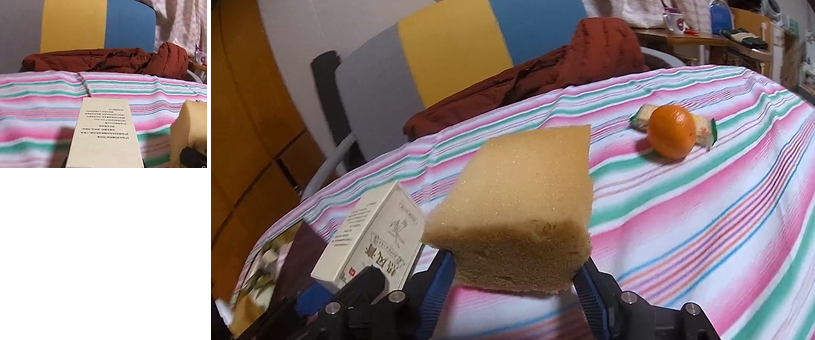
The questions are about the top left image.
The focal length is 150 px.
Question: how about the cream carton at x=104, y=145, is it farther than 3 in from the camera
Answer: yes

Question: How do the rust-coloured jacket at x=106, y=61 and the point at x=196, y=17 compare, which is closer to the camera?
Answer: the rust-coloured jacket at x=106, y=61

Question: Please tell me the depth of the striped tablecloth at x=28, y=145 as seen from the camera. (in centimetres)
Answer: 15.2 cm.

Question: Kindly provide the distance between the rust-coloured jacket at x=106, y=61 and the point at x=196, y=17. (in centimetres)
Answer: About 97.3 cm, straight-line.

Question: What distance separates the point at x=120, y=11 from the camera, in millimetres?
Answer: About 878 mm.

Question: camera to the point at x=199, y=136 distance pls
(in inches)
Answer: The depth is 4.7 in.

